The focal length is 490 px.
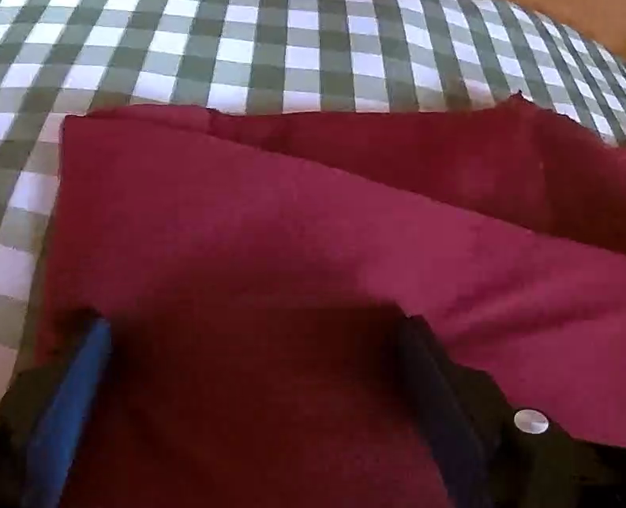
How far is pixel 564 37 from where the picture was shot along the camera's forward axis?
0.934 feet

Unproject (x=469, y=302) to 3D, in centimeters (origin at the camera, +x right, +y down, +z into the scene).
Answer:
(4.2, 1.4, 12.6)

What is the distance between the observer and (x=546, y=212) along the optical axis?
0.167 meters

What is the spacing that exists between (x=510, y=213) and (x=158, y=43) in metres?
0.158

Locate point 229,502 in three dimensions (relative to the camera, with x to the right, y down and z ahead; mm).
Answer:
(-17, 55, 95)

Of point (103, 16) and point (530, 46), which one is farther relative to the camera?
point (530, 46)

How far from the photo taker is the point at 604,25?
31.0 centimetres

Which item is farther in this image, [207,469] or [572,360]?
[572,360]

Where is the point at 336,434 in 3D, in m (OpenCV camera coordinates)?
(0.006, 0.041, 0.105)

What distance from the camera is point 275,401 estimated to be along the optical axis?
10.6 centimetres

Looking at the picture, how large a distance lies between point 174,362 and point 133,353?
1.0 centimetres

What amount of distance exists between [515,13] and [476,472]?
29.4cm

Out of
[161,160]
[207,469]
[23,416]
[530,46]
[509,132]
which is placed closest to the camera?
[23,416]

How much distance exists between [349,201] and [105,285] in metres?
0.066

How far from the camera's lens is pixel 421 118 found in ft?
0.575

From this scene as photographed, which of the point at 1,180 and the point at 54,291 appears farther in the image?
the point at 1,180

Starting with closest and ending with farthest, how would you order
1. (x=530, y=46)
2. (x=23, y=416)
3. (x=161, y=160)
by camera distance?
(x=23, y=416) < (x=161, y=160) < (x=530, y=46)

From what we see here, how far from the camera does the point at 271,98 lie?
18.5cm

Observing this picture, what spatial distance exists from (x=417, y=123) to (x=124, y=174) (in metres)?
0.107

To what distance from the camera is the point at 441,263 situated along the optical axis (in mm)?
128

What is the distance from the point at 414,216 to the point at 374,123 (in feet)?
0.174

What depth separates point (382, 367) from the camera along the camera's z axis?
0.114 metres

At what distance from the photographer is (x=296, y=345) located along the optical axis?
11.2 centimetres
